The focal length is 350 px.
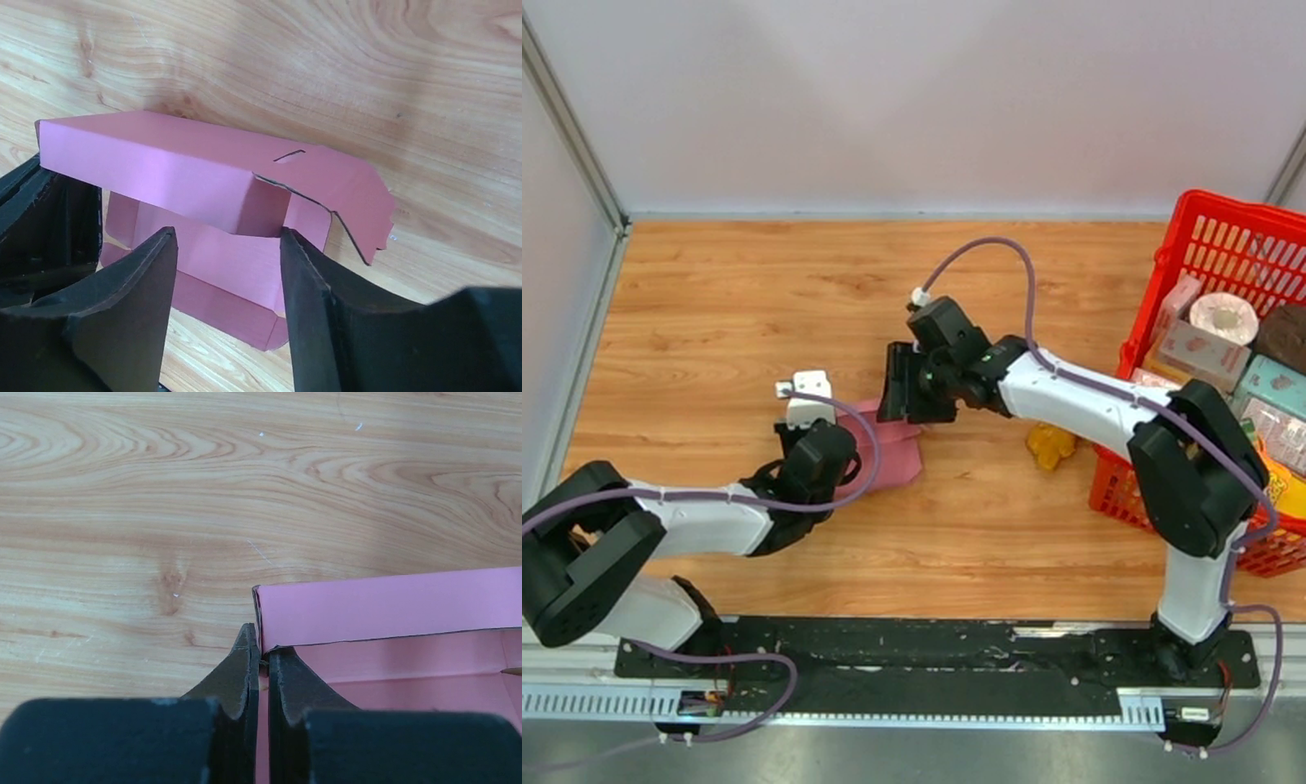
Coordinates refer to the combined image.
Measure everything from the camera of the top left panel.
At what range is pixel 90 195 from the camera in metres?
0.20

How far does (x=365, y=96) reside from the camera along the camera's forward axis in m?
0.18

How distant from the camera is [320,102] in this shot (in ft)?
0.61

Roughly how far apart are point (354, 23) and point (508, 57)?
2.52 inches

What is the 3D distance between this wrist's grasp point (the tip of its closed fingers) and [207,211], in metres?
0.02

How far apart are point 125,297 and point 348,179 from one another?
10.5cm

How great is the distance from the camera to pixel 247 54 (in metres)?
0.19

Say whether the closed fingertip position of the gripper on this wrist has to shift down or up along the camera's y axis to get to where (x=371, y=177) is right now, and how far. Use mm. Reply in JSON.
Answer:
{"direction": "up", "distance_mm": 26}

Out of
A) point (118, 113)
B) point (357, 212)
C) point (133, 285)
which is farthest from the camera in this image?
point (118, 113)

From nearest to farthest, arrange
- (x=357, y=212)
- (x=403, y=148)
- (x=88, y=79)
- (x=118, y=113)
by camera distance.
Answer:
(x=357, y=212), (x=403, y=148), (x=118, y=113), (x=88, y=79)

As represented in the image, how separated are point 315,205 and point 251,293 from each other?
7.7 centimetres

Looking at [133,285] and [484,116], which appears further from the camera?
[484,116]

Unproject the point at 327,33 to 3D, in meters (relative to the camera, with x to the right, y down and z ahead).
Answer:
(0.032, -0.079, 0.173)

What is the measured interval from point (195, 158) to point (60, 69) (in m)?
0.20

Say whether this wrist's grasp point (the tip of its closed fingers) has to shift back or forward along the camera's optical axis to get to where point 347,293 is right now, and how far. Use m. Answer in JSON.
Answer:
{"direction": "back", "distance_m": 0.068}

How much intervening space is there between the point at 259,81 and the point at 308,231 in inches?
3.51

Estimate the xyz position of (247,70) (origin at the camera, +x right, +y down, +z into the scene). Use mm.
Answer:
(-7, -70, 196)

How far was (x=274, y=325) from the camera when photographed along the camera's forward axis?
0.728ft

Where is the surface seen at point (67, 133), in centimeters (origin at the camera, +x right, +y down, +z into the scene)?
(-9.2, -3.0, 15.7)

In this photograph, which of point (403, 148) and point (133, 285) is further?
point (403, 148)

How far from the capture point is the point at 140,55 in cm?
22.1

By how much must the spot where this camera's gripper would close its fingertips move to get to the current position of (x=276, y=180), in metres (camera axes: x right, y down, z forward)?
(0.026, -0.023, -0.021)

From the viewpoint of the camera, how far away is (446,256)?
0.19 metres

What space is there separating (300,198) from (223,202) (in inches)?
3.16

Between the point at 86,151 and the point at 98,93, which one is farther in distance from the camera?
the point at 98,93

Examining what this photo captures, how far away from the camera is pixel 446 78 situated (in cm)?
16.1

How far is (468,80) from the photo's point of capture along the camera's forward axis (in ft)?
0.52
